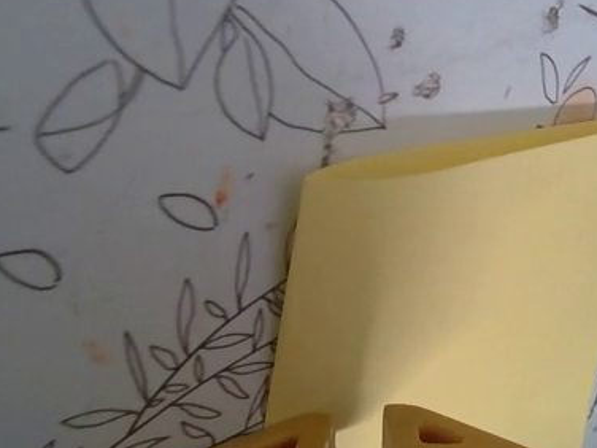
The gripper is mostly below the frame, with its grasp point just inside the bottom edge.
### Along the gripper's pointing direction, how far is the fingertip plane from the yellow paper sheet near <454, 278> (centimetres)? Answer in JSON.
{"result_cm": 1.5}

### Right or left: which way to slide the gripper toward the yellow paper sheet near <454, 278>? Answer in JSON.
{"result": "right"}

